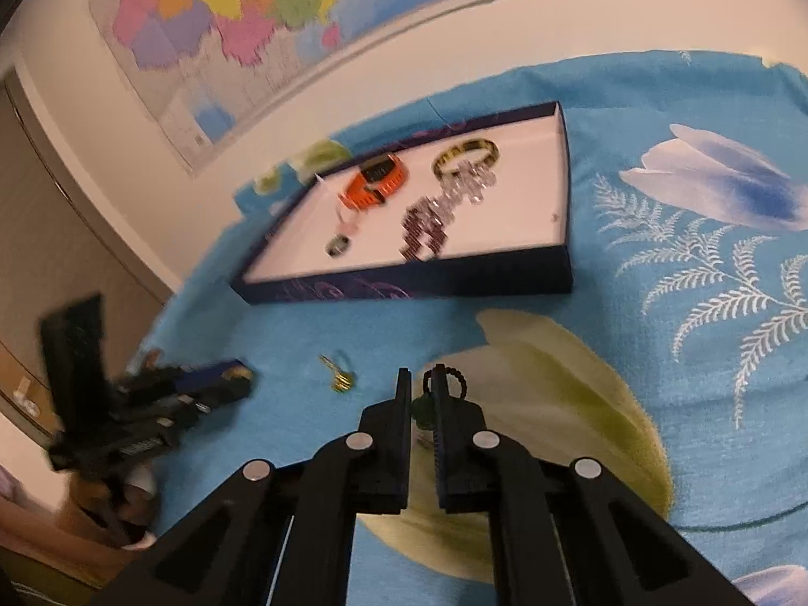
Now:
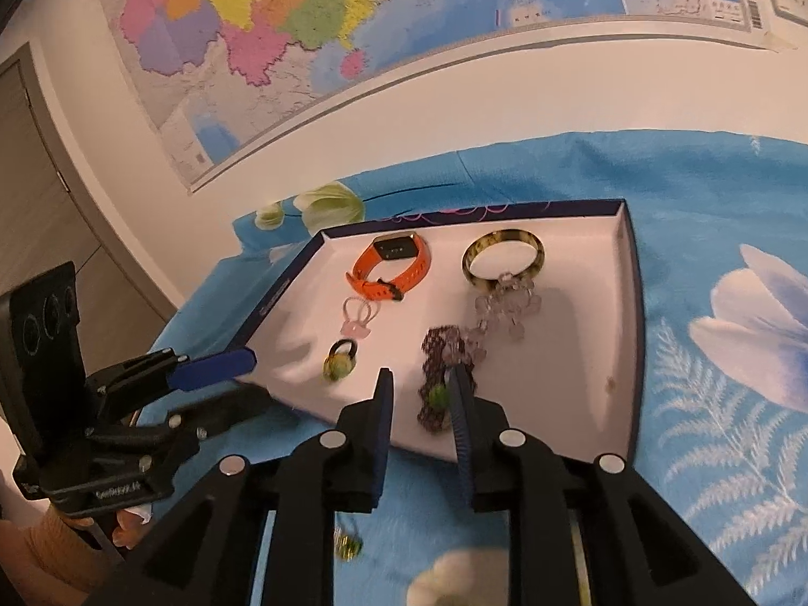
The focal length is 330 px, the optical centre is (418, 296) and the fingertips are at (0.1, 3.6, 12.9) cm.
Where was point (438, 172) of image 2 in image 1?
[411, 115]
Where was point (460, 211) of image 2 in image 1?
[429, 133]
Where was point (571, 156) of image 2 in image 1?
[519, 85]
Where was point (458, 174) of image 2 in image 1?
[428, 114]
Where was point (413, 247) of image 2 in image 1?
[392, 165]
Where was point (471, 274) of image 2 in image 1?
[439, 172]
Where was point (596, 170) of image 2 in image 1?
[541, 93]
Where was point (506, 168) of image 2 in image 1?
[467, 103]
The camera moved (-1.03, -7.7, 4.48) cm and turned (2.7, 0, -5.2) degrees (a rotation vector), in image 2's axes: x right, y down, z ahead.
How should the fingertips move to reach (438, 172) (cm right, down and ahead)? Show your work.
In image 1: (411, 115)
Lens distortion: too large to triangulate
Estimated depth ≈ 33.3 cm
Right of the camera ≈ 2.1 cm
Down from the camera ≈ -13.2 cm
Offset = (right, down, depth) - fingertips = (2.1, -13.2, 33.3) - (0.1, 3.6, 12.9) = (2.0, -16.8, 20.4) cm
Between the fingers? no
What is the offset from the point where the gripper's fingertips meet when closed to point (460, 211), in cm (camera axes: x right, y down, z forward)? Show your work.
In image 1: (429, 133)
Lens distortion: too large to triangulate
Estimated depth ≈ 26.0 cm
Right of the camera ≈ 3.4 cm
Down from the camera ≈ -6.9 cm
Offset = (right, down, depth) - fingertips = (3.4, -6.9, 26.0) - (0.1, 3.6, 12.9) = (3.3, -10.5, 13.1) cm
Between the fingers? no
